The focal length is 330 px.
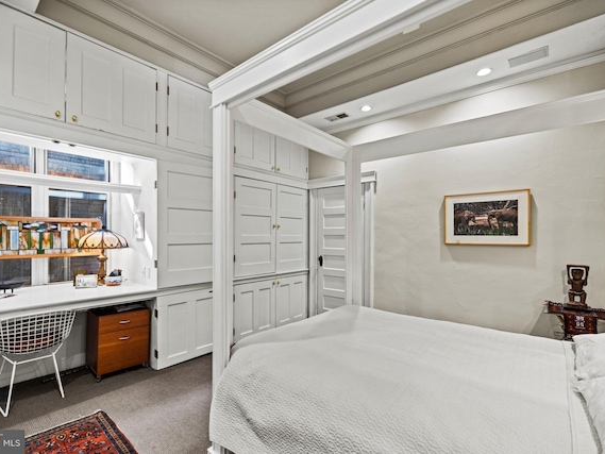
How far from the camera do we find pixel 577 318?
242cm

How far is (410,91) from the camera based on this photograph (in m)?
3.19

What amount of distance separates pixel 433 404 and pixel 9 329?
2.65m

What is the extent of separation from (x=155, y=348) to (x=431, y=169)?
3.21 m

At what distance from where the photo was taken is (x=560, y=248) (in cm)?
273

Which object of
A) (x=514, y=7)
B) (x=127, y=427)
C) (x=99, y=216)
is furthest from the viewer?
(x=99, y=216)

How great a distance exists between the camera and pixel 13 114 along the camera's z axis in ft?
7.04

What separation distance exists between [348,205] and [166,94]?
78.2 inches

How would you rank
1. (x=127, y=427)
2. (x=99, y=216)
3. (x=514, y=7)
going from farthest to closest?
(x=99, y=216) → (x=514, y=7) → (x=127, y=427)

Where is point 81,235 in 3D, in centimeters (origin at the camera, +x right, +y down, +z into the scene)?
(-215, 8, 308)

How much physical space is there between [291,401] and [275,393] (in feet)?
0.31

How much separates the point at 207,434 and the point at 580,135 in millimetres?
3532

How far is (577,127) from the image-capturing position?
2667 millimetres

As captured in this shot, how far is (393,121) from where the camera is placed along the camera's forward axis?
3.67 meters

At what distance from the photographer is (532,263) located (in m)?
2.85

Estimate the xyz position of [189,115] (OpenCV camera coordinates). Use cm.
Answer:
(-113, -111, 320)

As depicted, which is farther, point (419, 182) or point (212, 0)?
point (419, 182)

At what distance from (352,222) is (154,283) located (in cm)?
189

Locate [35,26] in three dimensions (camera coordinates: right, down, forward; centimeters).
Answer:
(-188, -141, 222)

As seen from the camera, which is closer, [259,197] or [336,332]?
[336,332]

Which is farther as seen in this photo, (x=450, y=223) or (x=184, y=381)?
(x=450, y=223)

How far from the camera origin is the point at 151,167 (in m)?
3.02

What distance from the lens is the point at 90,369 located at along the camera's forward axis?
9.33ft
